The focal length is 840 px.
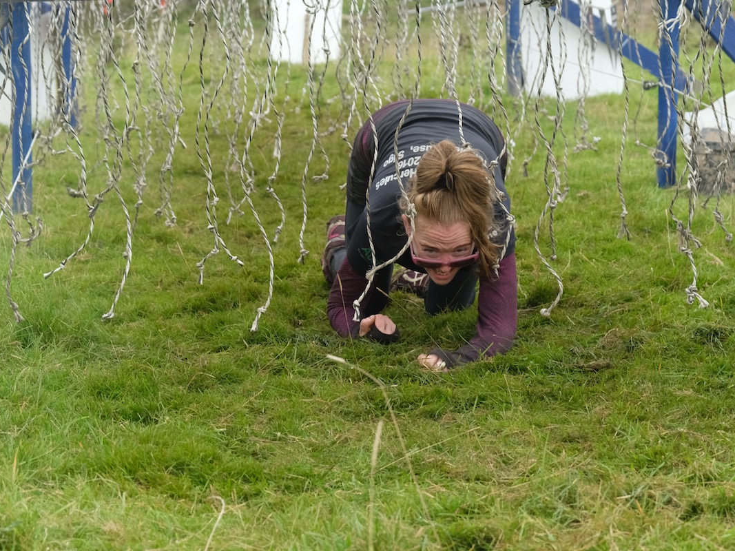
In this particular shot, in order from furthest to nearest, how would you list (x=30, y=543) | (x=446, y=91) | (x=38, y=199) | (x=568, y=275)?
(x=446, y=91)
(x=38, y=199)
(x=568, y=275)
(x=30, y=543)

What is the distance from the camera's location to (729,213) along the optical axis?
16.3 ft

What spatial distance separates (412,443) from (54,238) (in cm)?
299

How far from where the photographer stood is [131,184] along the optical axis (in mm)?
6298

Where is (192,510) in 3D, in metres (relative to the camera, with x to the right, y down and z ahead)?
(-0.51, 0.68, 2.45)

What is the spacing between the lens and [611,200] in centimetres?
541

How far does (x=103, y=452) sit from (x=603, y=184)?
4083 millimetres

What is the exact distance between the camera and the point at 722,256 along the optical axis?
4.37 meters

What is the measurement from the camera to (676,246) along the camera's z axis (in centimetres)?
454

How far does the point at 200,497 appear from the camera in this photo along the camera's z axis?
255 cm

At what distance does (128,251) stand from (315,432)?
37.2 inches

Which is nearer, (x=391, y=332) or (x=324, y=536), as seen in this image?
(x=324, y=536)

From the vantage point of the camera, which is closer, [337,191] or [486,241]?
[486,241]

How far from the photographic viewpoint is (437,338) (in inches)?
147

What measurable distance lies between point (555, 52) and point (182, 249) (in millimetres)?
4758

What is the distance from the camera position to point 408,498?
2.43 metres

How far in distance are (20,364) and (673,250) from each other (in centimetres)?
325

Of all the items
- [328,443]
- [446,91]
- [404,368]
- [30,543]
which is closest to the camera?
[30,543]

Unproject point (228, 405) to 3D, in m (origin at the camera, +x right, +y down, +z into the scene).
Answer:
(-0.52, 0.48, 3.14)

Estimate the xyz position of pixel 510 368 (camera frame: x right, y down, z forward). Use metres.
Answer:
(0.58, 0.38, 3.39)

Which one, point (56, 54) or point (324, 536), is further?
point (56, 54)

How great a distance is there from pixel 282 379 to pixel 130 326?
3.03 feet

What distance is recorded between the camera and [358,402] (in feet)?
10.3
